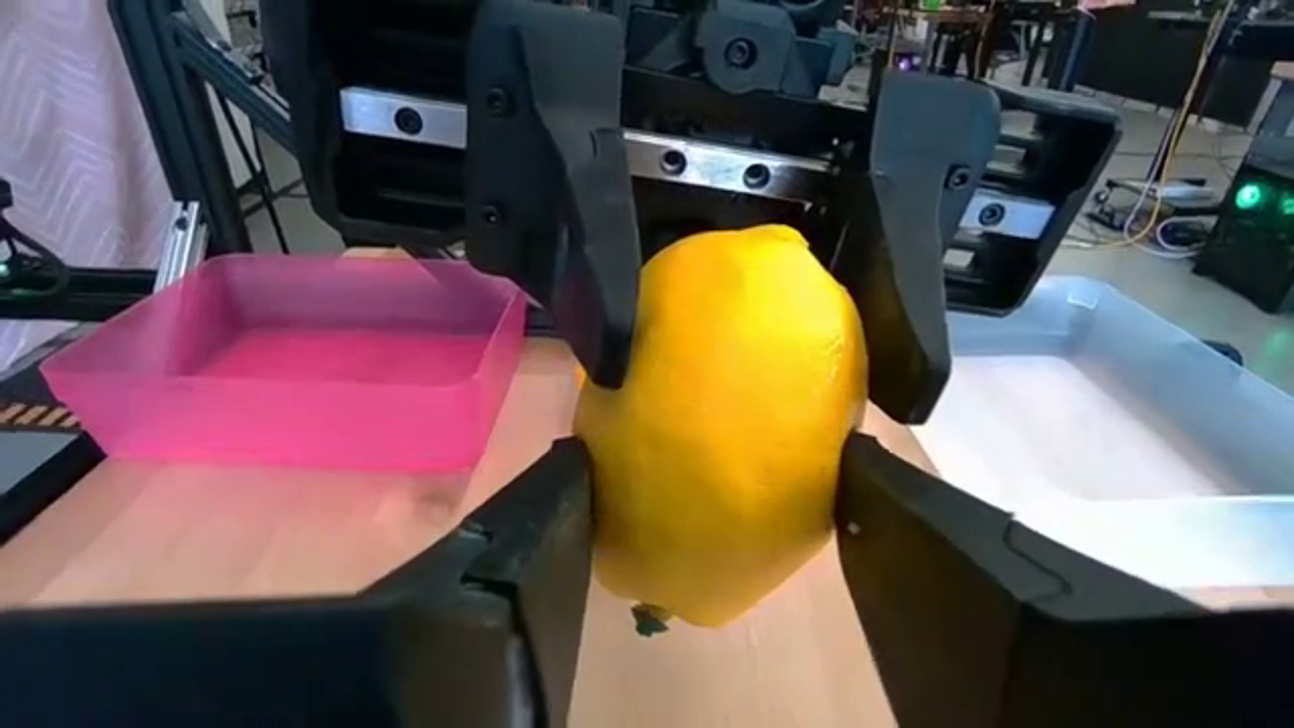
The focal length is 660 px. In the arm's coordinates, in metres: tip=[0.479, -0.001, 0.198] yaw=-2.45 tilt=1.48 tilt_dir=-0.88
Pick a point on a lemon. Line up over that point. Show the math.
Lemon: pixel (720, 423)
Going straight down, the gripper lands at: (708, 473)
Offset right in the image ≈ 0.000 m
Offset up in the image ≈ -0.011 m (measured in the arm's xy plane; from this camera angle, the point appears above the landing spot)
Image right, in the arm's axes = (cos(yaw), sin(yaw)) = (cos(-2.45), sin(-2.45)) = (-0.770, -0.638)
Image up, in the arm's axes = (-sin(yaw), cos(yaw)) = (0.638, -0.770)
Move = offset right × image right + offset up × image up = 0.000 × (-0.770, -0.638) + (-0.011) × (0.638, -0.770) = (-0.007, 0.008) m
New position = tip + move = (0.479, -0.001) + (-0.007, 0.008) = (0.472, 0.007) m
Length of the move = √((-0.007)² + 0.008²) = 0.011 m
Lined up to begin with (within 0.02 m)? 0.011 < 0.02, so yes
